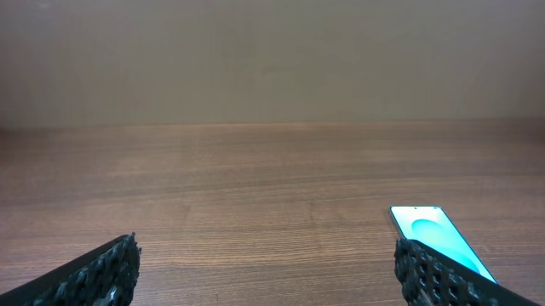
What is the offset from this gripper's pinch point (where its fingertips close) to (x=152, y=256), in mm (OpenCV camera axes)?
(-132, 79, 208)

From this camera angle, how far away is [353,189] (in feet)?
1.349

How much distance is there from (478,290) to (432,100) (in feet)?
2.195

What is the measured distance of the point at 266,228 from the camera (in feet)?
1.122

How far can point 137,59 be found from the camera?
543 millimetres

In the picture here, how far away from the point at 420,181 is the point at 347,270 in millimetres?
223

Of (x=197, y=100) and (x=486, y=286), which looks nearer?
(x=486, y=286)

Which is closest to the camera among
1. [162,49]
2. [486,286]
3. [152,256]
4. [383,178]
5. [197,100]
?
[486,286]

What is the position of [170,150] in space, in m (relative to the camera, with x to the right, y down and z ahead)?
(-0.189, -0.006, 0.512)

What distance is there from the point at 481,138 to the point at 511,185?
173 millimetres

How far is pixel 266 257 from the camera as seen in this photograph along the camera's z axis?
303mm

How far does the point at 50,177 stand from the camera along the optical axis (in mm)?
434

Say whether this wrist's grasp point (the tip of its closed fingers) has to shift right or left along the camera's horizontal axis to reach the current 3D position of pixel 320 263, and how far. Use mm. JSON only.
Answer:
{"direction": "right", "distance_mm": 52}

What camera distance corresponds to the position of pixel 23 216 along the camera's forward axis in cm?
35.4

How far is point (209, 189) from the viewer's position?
409 millimetres

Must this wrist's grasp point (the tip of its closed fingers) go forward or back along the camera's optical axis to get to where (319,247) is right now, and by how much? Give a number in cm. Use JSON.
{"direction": "forward", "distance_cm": 22.0}

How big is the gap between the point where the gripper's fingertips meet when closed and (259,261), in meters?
0.220

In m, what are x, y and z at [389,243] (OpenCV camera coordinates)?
(0.137, 0.105, 0.321)

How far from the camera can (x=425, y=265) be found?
0.082 m

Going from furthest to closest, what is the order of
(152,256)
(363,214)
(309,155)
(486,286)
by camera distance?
(309,155)
(363,214)
(152,256)
(486,286)

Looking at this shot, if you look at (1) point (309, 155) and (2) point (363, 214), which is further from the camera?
(1) point (309, 155)

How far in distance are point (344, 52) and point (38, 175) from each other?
0.588 metres

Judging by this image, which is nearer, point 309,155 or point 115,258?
point 115,258

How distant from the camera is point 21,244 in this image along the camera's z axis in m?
0.316

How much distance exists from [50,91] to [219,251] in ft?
1.730

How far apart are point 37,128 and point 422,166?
0.776m

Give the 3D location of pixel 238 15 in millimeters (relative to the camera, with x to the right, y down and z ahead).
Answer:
(-65, -261, 517)
